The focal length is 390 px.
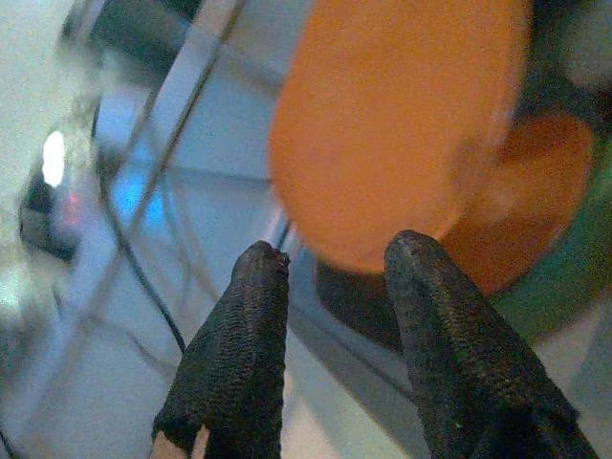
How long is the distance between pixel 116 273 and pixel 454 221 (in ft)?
1.40

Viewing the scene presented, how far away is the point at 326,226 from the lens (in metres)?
0.28

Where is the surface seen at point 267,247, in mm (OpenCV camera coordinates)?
(-11, 3, 98)

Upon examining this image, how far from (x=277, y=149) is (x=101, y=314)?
303mm

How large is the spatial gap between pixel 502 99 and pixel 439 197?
0.05 m

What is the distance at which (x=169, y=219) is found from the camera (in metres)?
0.49

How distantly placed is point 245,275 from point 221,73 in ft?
1.61

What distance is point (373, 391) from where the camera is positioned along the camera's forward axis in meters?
0.22

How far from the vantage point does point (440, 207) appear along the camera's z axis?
0.19m

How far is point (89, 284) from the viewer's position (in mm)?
458

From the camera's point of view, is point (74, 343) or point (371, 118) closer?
point (371, 118)

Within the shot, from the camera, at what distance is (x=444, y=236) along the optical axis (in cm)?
17.7

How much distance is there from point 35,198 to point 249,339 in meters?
0.57

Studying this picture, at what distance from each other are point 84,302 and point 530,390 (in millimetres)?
505

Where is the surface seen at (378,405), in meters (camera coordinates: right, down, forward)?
(0.037, 0.094, 0.212)

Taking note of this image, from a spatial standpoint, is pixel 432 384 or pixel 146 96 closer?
pixel 432 384

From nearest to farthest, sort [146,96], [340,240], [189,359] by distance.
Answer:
1. [189,359]
2. [340,240]
3. [146,96]

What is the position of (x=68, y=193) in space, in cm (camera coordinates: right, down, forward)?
(-31.9, -5.5, 50.5)

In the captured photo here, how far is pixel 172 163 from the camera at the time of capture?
495 millimetres

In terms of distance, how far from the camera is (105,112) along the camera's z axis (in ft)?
1.48

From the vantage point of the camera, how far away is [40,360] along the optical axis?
0.45 metres

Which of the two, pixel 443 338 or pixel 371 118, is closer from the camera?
pixel 443 338

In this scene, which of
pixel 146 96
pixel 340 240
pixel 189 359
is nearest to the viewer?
pixel 189 359
